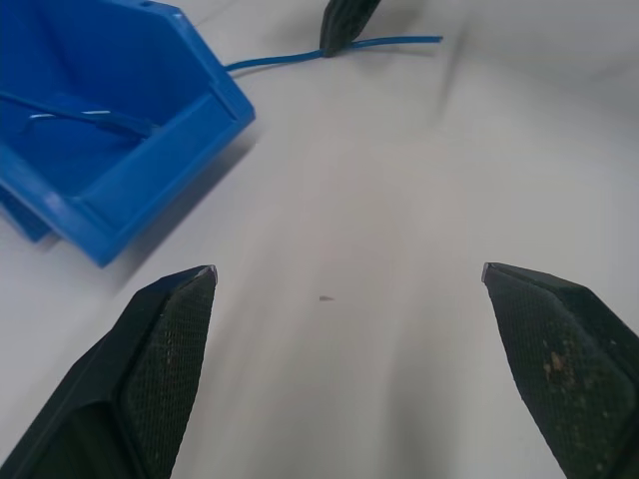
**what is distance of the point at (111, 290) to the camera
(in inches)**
7 inches from the camera.

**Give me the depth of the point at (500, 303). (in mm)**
The point at (500, 303) sits about 96 millimeters away.

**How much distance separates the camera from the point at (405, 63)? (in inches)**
11 inches.

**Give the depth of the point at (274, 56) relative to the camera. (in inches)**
The depth is 11 inches.

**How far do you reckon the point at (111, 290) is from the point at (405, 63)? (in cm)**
Approximately 24 centimeters.

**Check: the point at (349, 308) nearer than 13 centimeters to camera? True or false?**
false

